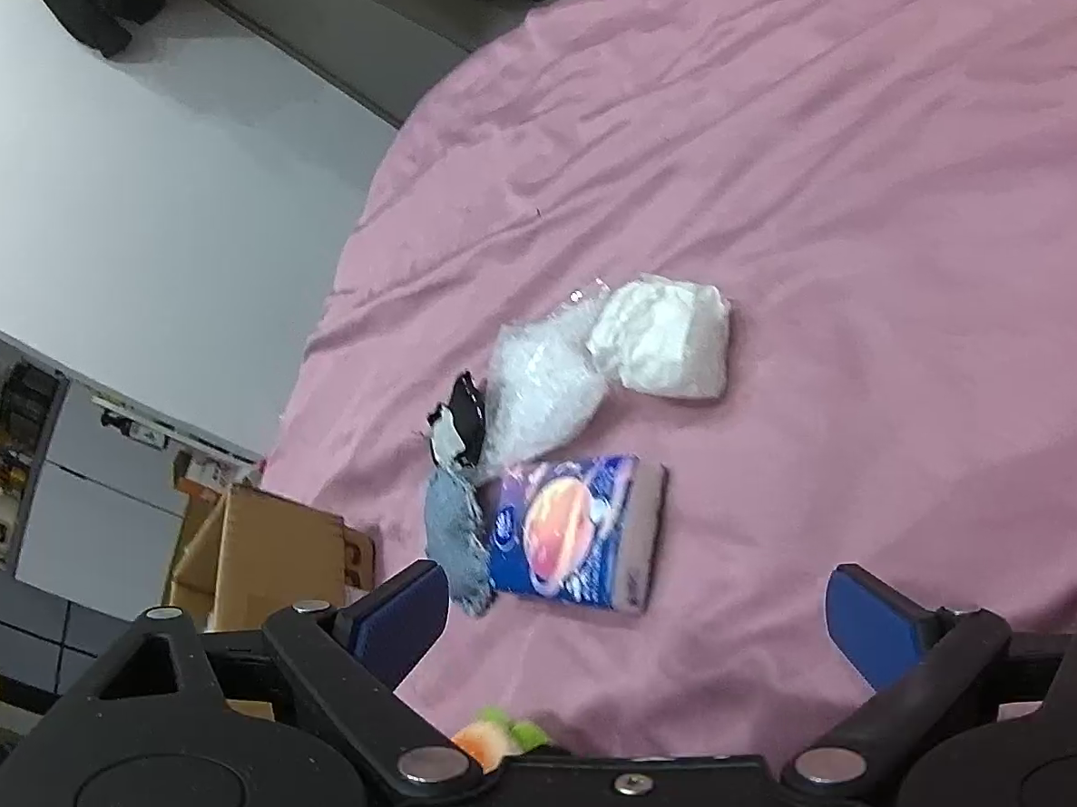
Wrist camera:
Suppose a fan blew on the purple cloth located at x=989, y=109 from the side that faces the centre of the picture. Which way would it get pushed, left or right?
right
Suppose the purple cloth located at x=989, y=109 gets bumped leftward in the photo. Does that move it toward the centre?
yes
